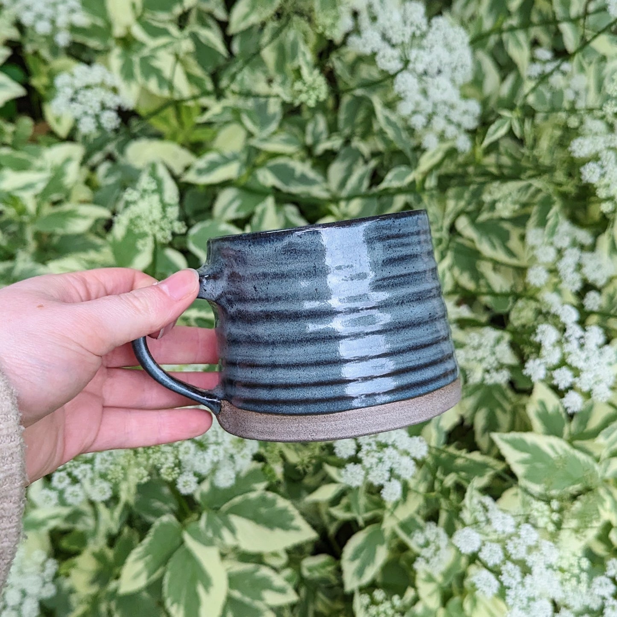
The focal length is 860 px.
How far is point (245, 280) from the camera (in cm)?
37.6
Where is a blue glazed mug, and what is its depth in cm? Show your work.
Pixel: (326, 330)
Edges: (140, 360), (444, 311)
Size in pixels = √((444 − 140)² + (360 − 311)²) = 308 px
Real size ≈ 13.3 cm
Depth = focal length × real size / size in pixels = 860 × 13.3 / 308 = 37.1 cm
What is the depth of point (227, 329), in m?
0.392
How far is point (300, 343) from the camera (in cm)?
37.1
